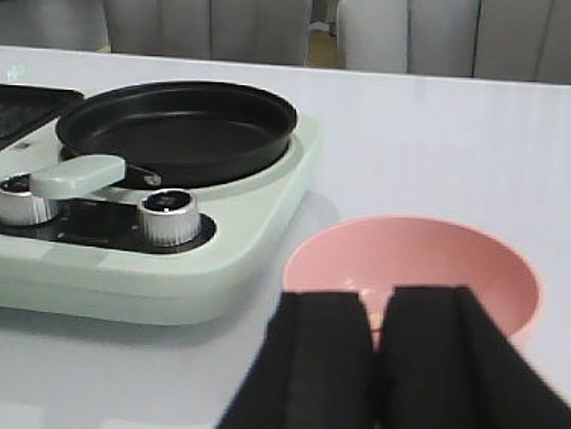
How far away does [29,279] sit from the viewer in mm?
414

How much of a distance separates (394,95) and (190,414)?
52.5cm

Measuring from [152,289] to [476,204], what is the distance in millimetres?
295

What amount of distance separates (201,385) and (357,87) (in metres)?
0.517

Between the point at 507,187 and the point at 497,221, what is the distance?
63mm

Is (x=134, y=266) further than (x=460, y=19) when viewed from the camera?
No

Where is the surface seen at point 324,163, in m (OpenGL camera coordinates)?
(0.034, 0.045, -0.658)

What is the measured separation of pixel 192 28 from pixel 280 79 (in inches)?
39.21

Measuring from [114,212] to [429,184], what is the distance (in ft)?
0.924

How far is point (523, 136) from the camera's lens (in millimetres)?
718

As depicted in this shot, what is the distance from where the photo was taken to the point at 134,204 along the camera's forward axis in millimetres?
455

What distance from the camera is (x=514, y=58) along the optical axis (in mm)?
1262

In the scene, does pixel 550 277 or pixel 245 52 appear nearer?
pixel 550 277

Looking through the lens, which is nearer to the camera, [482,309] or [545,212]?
[482,309]

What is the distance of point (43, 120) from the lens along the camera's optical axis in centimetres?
58.3

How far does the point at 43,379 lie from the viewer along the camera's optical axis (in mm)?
414

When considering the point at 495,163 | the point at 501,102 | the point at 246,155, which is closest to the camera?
the point at 246,155

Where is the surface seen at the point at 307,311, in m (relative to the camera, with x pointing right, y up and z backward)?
(0.003, -0.013, -0.107)

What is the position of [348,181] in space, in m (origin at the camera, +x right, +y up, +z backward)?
(0.053, 0.027, -0.626)

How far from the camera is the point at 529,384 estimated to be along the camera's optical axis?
0.085 metres

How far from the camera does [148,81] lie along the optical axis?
2.856 feet

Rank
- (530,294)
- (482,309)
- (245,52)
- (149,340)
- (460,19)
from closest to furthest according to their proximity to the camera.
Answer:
(482,309) → (530,294) → (149,340) → (460,19) → (245,52)

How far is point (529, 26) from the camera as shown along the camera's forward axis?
1.237m
